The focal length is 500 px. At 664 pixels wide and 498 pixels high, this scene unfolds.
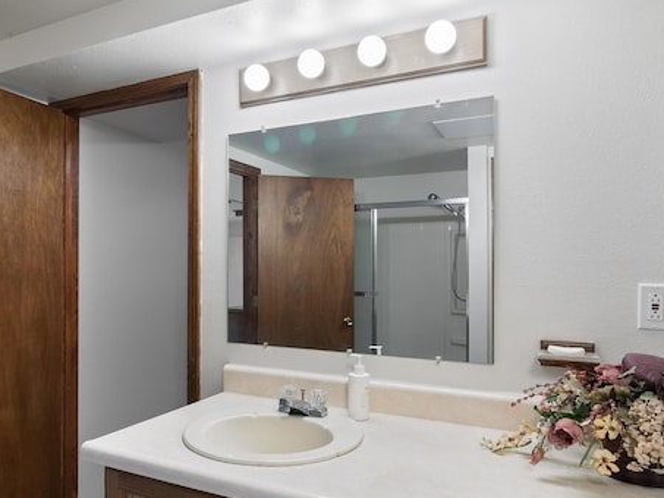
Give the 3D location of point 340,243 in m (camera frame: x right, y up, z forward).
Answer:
(0.02, 0.01, 1.64)

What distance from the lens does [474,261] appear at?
146 cm

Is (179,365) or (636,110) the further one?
(179,365)

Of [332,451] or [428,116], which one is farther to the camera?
[428,116]

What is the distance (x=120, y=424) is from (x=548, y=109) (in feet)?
7.87

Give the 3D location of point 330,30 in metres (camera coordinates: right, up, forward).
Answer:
(-0.01, 0.68, 1.60)

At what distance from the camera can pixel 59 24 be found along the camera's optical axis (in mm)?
1747

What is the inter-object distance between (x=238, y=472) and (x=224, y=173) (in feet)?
3.64

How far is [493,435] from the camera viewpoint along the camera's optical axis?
131 cm

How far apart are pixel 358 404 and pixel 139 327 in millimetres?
1685

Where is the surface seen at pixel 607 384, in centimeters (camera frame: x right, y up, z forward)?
(58, -29, 108)

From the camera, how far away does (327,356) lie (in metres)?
1.64

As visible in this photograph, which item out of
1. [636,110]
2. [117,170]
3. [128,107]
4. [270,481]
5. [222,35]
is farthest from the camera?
[117,170]

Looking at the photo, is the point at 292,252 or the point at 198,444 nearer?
the point at 198,444

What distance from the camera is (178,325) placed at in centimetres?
288

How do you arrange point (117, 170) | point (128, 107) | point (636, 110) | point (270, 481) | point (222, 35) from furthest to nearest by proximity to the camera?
point (117, 170) > point (128, 107) > point (222, 35) > point (636, 110) > point (270, 481)

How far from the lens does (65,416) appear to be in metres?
2.10

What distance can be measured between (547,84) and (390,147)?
0.45 metres

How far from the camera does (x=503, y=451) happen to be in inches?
46.2

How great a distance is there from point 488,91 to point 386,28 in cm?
38

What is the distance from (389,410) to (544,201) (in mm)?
731

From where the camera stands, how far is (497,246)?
56.4 inches

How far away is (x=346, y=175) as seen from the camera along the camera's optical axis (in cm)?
164
